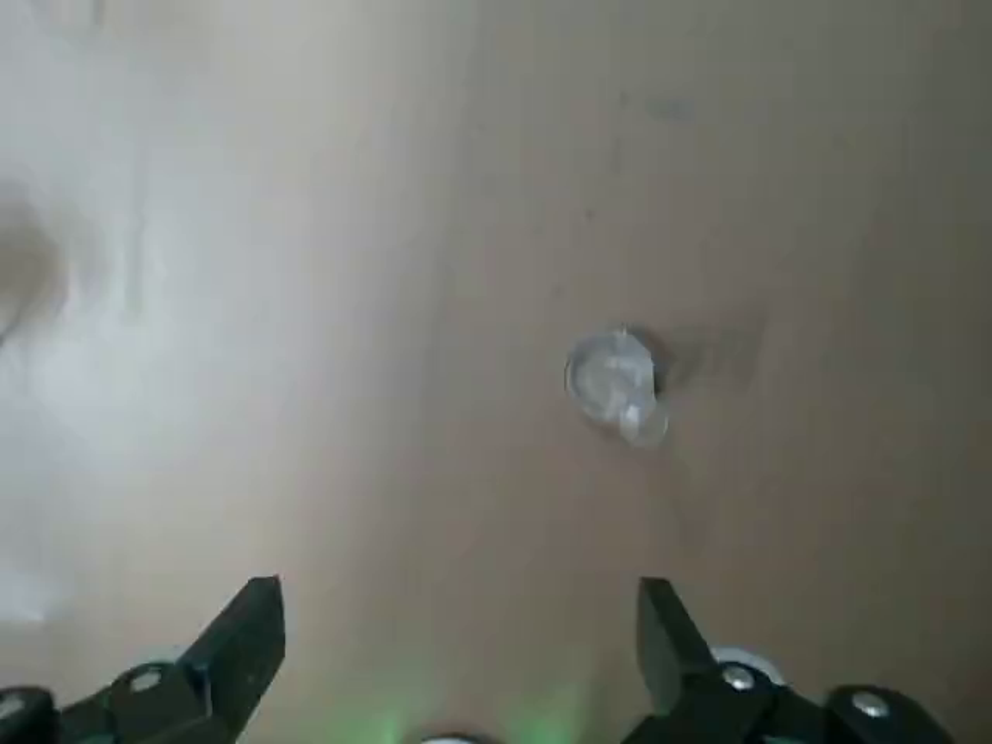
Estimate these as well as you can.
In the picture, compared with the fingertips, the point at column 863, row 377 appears higher.
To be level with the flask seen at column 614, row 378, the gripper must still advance 17 in.
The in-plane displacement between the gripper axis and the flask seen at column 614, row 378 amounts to 5 in right and 0 in up.
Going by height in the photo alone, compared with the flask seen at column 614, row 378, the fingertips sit lower.
